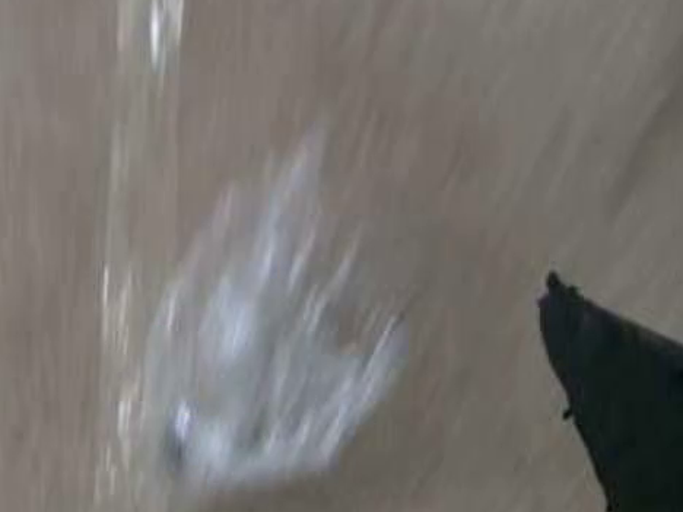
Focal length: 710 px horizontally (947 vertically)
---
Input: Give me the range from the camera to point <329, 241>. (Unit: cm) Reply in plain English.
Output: Roughly 34.6 centimeters from the viewpoint.
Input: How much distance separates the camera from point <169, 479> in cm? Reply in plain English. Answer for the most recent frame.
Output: It's about 33.2 centimeters away.
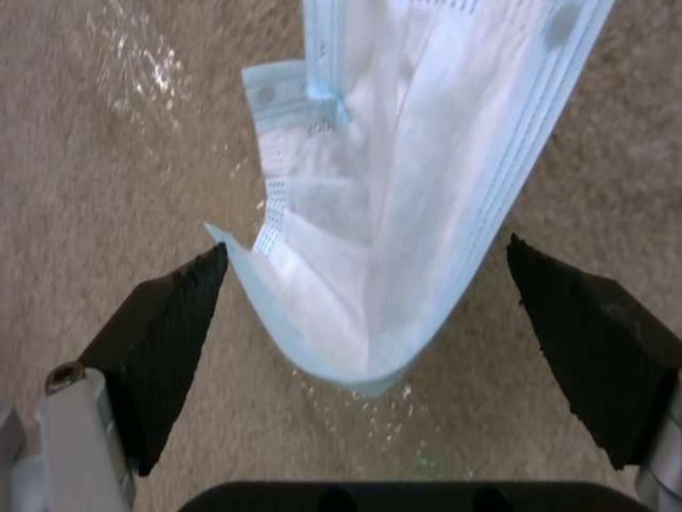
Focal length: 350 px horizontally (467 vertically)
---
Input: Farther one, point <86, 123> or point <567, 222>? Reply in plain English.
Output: Point <86, 123> is more distant.
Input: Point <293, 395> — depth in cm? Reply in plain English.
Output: Looks like 15.4 centimeters.
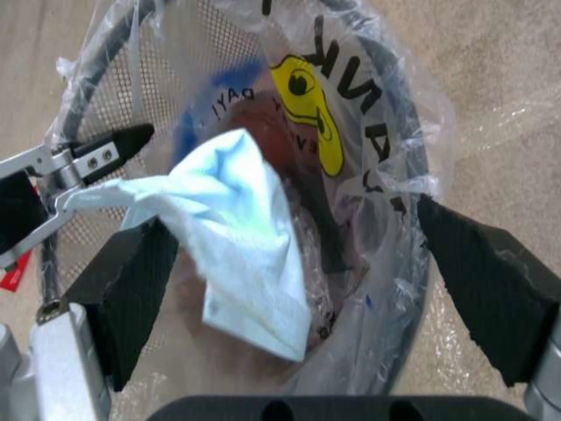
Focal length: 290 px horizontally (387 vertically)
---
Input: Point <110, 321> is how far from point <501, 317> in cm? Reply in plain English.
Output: I get 10.8 centimeters.
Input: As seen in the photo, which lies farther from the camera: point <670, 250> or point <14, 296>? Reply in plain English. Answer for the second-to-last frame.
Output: Point <14, 296> sits farther back.
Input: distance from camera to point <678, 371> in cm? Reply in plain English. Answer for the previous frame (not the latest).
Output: Looks like 6.9 centimeters.
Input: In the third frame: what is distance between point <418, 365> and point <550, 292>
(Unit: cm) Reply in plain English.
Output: About 35.7 centimeters.
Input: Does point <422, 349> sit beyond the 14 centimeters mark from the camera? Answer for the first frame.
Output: Yes.
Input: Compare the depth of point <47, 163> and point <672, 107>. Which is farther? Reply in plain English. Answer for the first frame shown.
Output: Point <47, 163> sits farther back.
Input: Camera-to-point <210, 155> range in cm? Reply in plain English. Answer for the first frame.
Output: 36.8 centimeters, roughly.
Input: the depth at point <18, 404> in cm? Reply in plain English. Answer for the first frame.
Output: 35.6 centimeters, roughly.
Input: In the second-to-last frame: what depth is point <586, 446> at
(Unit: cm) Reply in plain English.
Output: 12.2 centimeters or so.
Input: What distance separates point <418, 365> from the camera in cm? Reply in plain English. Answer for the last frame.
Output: It's 37.8 centimeters away.
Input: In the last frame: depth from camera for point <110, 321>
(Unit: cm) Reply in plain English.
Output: About 7.3 centimeters from the camera.
